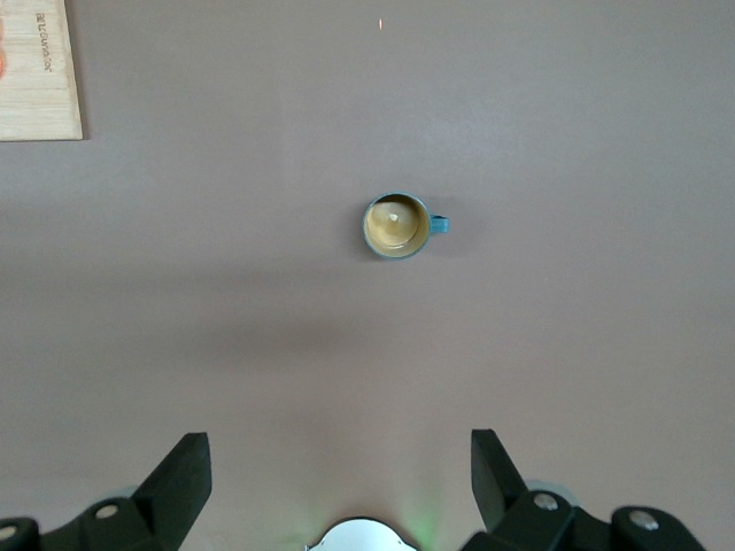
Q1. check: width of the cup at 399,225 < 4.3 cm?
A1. no

